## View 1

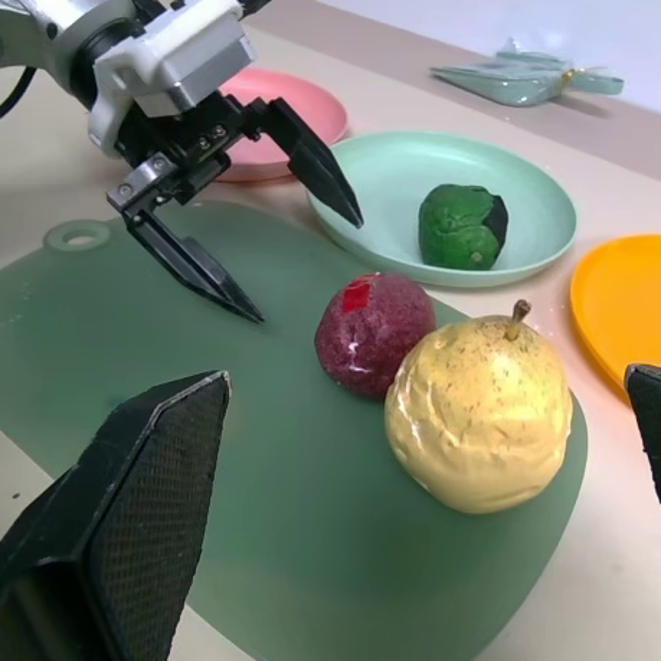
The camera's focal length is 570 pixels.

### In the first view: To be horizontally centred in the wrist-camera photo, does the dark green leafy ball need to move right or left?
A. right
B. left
B

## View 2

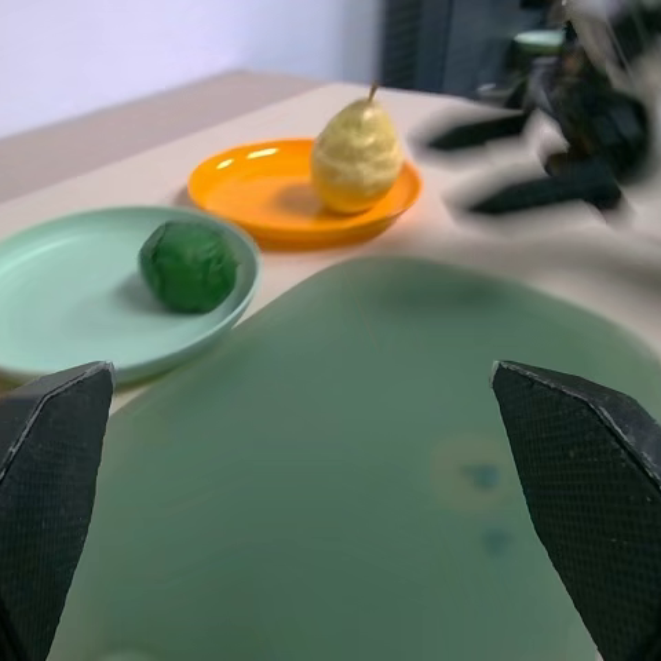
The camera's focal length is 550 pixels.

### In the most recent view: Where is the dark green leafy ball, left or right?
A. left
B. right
A

